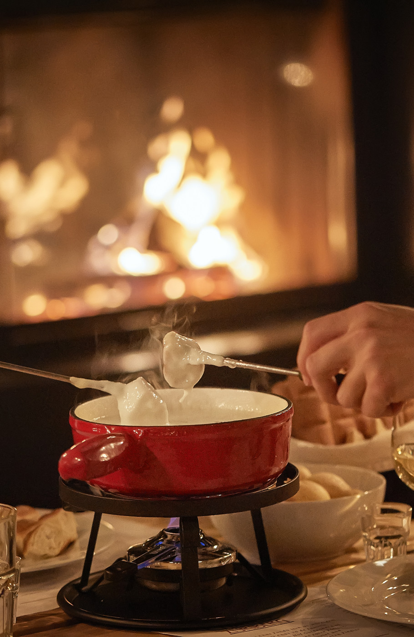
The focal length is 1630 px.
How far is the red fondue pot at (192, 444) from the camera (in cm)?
150.6
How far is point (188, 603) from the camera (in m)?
1.542
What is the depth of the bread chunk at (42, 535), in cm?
167.6
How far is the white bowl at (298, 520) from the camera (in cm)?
166.7
